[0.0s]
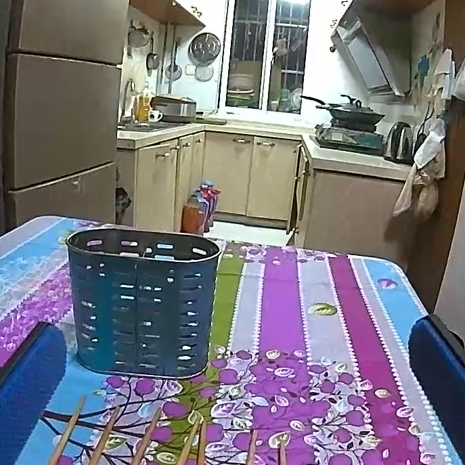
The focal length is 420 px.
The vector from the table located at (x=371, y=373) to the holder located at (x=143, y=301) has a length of 10.9 inches.
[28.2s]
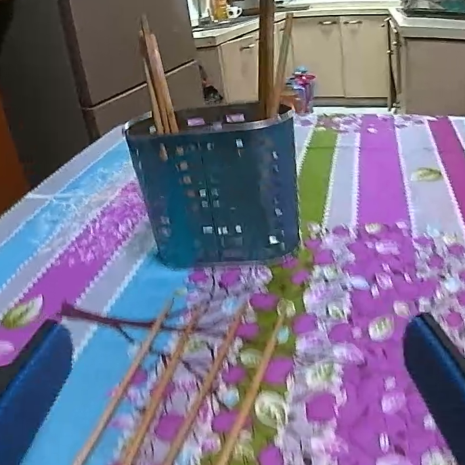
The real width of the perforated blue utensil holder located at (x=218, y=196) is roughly 5.7 inches.
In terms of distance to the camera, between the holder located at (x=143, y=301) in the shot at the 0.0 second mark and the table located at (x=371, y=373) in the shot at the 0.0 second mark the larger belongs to the table.
